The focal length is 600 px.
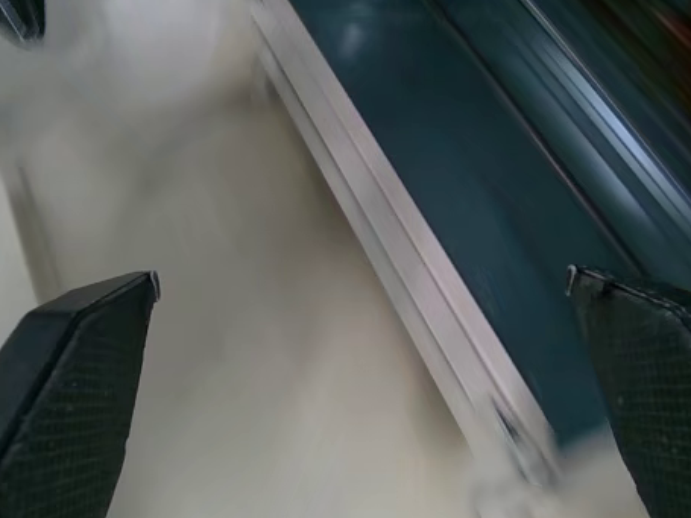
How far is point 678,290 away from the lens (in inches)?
3.21

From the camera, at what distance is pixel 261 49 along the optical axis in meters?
0.26

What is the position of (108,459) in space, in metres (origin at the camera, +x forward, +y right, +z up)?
(0.079, -0.031, -0.027)

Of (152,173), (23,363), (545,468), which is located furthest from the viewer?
(152,173)

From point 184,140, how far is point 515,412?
0.581ft

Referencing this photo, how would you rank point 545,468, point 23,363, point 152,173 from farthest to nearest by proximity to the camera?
point 152,173
point 545,468
point 23,363

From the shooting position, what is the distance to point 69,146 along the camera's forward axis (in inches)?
9.44

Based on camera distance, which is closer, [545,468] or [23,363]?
[23,363]

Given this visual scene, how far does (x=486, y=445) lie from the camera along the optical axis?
0.18 m

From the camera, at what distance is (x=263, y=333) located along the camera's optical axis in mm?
218

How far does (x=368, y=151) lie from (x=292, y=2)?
0.10 meters

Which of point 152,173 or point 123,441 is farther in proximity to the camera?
point 152,173

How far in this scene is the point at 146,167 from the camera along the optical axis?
247 mm

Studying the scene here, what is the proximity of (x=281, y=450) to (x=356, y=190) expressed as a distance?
91mm

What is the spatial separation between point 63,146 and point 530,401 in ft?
0.65

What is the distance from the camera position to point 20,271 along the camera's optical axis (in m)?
0.20

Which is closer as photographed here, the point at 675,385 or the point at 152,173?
the point at 675,385

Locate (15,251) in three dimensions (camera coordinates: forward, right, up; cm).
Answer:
(20.6, -11.4, 0.3)

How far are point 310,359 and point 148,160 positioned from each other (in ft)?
0.36

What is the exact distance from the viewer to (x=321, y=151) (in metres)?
0.23

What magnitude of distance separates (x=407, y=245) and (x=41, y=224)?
13.2 cm

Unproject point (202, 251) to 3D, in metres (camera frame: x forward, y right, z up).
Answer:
(0.232, -0.055, 0.003)

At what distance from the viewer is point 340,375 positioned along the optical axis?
0.22m
